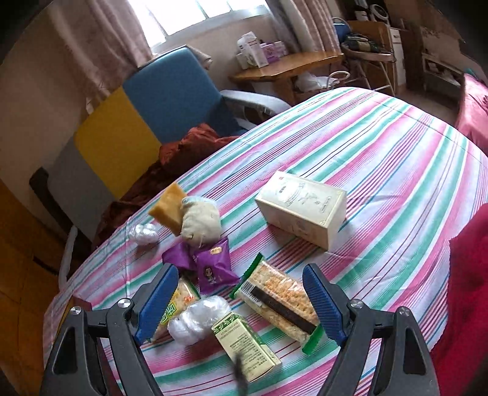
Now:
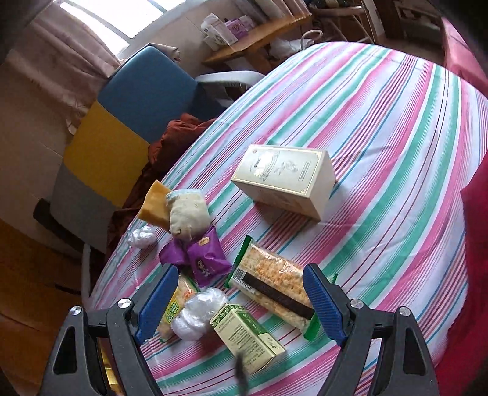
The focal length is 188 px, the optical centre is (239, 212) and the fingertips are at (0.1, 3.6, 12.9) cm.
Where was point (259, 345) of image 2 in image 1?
[261, 354]
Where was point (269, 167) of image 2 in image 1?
[294, 195]
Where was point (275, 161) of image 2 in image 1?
[299, 191]
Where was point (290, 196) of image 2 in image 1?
[310, 225]
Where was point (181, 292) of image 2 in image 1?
[180, 295]
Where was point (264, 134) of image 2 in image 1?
[285, 163]
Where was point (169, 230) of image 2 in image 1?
[179, 233]
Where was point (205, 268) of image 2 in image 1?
[213, 276]
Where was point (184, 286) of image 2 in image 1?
[185, 290]
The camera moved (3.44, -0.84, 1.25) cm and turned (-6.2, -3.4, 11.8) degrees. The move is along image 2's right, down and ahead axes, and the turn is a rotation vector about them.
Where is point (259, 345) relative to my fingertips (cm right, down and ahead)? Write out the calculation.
Same point in image 1: (261, 354)
Lens distortion: too large to triangulate
Estimated depth ≈ 12.8 cm
Right of the camera ≈ 1.6 cm
Down from the camera ≈ 11.2 cm
From the fingertips = (right, down, depth) - fingertips = (1.6, 11.2, 12.8) - (0.1, 3.6, 12.9) = (1.5, 7.6, -0.1) cm
Would the fingertips close on that exact spot? no
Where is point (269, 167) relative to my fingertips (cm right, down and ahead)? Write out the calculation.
Same point in image 1: (294, 195)
Lens distortion: small
Corrected for the turn = (294, 195) rotated by (6.2, 3.4, -11.8) degrees = (300, 161)
Disparity in x = 300 - 269 = 31 px
Pixels from centre = 300 - 239 = 61 px
Depth = (focal length * move right - pixels from centre * move ahead) / disparity = (188 * 3.44 - 61 * 1.25) / 31 = (646.72 - 76.25) / 31 = 570.47 / 31 = 18.4 cm
Right of the camera ≈ 3.0 cm
Down from the camera ≈ -4.6 cm
From the fingertips = (right, down, depth) - fingertips = (3.0, -4.6, 18.4) - (0.1, 3.6, 12.9) = (2.9, -8.2, 5.5) cm
Would the fingertips close on that exact spot? no
